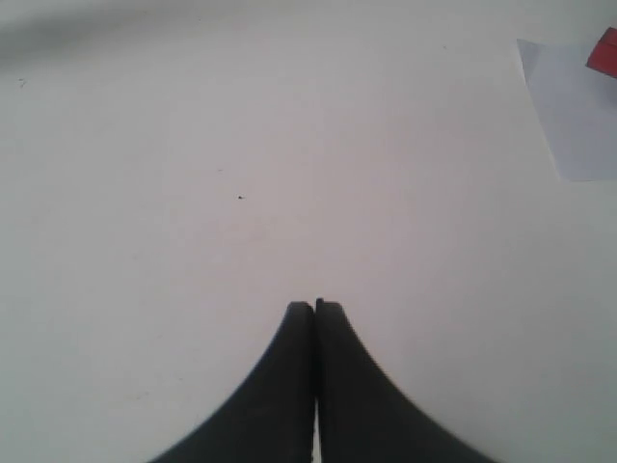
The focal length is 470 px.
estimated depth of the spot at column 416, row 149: 346 mm
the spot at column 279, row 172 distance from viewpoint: 346 mm
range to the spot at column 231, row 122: 388 mm
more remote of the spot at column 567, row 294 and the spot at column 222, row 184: the spot at column 222, row 184
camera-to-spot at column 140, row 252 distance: 312 mm
